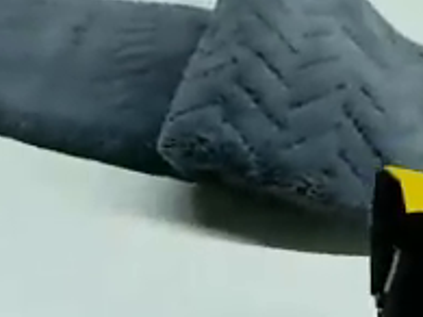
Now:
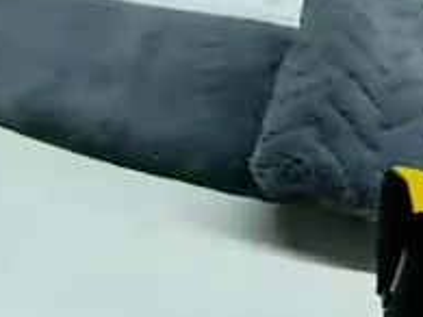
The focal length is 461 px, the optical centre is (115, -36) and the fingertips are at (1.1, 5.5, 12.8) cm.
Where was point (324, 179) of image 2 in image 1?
[229, 157]
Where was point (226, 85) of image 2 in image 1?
[149, 69]
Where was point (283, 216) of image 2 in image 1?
[199, 195]
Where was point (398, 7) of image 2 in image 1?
out of view
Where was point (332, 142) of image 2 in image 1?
[237, 120]
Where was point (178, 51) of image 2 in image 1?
[104, 38]
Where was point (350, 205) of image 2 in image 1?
[255, 182]
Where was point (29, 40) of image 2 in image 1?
out of view
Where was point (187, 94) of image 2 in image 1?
[108, 79]
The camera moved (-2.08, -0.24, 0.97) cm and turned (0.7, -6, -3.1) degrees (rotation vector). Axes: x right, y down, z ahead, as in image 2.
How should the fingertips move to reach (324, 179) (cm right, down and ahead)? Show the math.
Match in image 1: (229, 157)
Lens distortion: too large to triangulate
Depth by eye: about 14.6 cm
Right of the camera: about 7.8 cm
Down from the camera: about 8.0 cm
From the fingertips = (right, down, depth) - fingertips = (7.8, 8.0, 14.6) - (1.1, 5.5, 12.8) = (6.7, 2.5, 1.8) cm
Between the fingers? no
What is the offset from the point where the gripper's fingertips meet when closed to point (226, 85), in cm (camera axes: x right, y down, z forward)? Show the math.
Match in image 1: (149, 69)
Lens distortion: too large to triangulate
Depth by eye: about 24.1 cm
Right of the camera: about 6.1 cm
Down from the camera: about 6.6 cm
From the fingertips = (right, down, depth) - fingertips = (6.1, 6.6, 24.1) - (1.1, 5.5, 12.8) = (5.0, 1.1, 11.3) cm
Between the fingers? no
